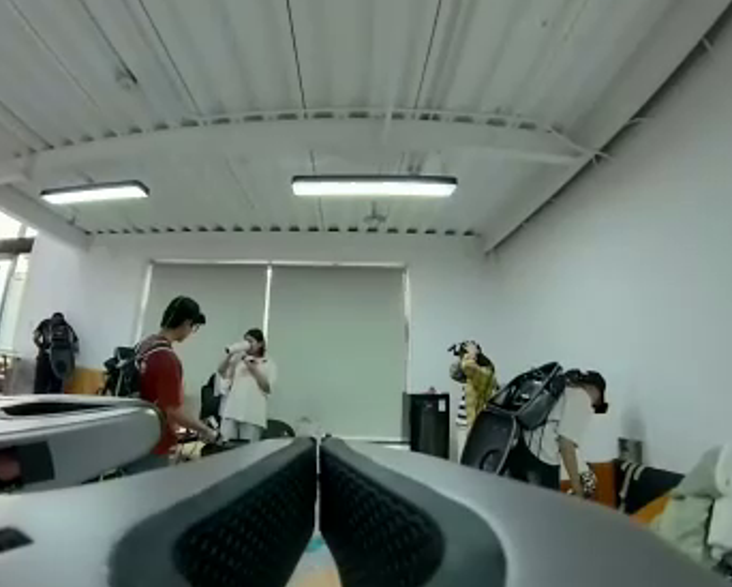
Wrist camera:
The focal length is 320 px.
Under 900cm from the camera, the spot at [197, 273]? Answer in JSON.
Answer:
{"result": true}
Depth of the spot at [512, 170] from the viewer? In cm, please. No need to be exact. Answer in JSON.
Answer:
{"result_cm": 254}
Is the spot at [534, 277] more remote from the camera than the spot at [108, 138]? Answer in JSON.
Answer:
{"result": true}
